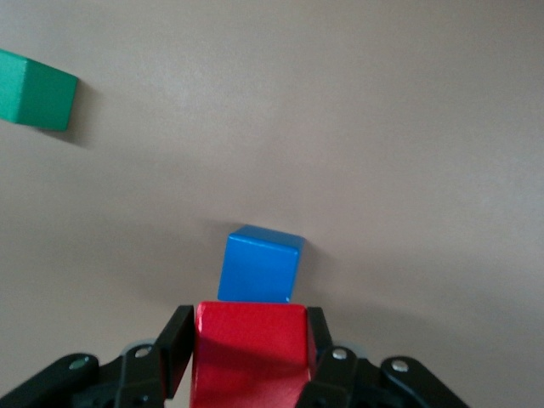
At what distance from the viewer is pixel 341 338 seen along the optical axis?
0.883 feet

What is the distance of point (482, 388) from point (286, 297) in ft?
0.575

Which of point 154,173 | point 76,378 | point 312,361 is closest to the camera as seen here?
point 76,378

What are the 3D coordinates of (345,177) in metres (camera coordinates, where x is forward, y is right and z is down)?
(0.256, 0.055, -0.022)

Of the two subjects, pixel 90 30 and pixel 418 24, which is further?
pixel 90 30

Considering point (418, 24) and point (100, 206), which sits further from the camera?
point (100, 206)

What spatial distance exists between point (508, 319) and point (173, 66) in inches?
12.99

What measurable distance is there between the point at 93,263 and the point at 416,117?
30.3 cm

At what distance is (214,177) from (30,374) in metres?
0.277

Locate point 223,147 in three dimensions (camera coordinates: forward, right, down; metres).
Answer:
(0.270, -0.042, -0.048)

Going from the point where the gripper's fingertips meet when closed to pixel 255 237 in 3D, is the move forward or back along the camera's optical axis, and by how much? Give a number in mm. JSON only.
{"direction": "forward", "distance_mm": 69}

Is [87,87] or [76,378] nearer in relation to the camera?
[76,378]

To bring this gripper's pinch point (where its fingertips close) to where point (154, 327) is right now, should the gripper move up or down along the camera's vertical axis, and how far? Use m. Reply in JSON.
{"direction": "down", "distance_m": 0.051}

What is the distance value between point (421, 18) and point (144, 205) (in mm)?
264

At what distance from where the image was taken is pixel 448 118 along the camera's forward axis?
240 mm

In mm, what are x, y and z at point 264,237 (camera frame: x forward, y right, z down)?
(237, -7, 23)

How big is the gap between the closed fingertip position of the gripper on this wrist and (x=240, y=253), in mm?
73

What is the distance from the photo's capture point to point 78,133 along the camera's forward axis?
0.291m

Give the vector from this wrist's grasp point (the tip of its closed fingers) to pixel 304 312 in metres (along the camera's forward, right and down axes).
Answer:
(-0.016, 0.025, -0.012)

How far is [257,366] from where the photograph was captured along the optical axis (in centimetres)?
14.2

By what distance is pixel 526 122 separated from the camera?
9.11 inches

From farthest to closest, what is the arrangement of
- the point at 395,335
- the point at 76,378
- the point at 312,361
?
the point at 395,335 > the point at 312,361 > the point at 76,378

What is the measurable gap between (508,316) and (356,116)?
19.0 cm

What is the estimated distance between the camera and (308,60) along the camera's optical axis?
0.828 ft

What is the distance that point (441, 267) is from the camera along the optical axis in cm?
25.1

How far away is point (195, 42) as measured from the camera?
0.266 meters

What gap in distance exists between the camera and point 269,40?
256mm
